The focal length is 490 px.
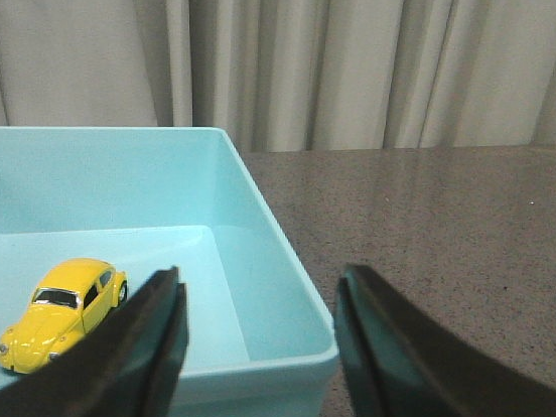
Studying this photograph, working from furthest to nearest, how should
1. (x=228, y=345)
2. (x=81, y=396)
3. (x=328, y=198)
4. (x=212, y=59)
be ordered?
(x=212, y=59) → (x=328, y=198) → (x=228, y=345) → (x=81, y=396)

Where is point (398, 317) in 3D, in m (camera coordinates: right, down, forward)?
(0.021, 0.019, 0.090)

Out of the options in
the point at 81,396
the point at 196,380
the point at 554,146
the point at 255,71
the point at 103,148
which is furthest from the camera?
the point at 554,146

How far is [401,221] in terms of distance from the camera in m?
0.540

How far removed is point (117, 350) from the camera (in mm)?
81

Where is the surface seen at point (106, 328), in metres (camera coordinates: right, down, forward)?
(-0.031, 0.021, 0.089)

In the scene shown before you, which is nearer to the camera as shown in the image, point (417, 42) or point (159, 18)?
point (159, 18)

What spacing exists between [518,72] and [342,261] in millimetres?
592

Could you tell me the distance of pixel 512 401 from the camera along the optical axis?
6.7cm

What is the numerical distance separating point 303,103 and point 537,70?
416 mm

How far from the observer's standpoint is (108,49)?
0.596 metres

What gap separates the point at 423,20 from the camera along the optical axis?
0.731m

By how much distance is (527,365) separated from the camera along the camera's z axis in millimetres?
347

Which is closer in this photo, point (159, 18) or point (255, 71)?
point (159, 18)

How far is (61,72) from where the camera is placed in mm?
592

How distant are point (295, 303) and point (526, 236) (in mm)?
390

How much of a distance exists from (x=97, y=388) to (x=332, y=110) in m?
0.721

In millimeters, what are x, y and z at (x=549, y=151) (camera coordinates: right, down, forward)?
(459, -97, 855)

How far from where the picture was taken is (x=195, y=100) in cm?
69.3

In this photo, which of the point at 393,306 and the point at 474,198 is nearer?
the point at 393,306

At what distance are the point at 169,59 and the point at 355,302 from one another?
0.601m

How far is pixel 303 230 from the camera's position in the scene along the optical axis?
49.9cm
